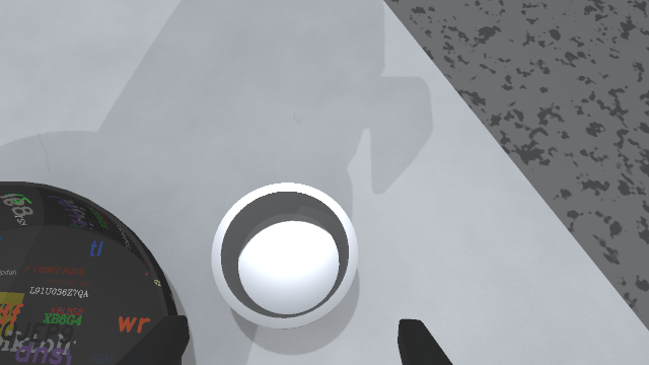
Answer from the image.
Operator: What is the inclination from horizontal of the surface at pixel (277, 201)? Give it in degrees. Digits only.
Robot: 85
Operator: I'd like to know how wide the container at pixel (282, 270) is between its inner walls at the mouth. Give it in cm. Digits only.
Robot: 4.9
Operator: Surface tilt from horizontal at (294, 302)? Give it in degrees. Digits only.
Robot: 0
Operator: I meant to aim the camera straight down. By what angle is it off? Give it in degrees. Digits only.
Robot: 22
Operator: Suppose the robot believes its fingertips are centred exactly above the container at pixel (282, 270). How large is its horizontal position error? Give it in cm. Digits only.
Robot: 3.0
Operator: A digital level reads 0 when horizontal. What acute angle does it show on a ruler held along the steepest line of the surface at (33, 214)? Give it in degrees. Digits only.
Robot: 64
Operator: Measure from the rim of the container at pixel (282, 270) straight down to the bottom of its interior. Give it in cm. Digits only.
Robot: 2.2
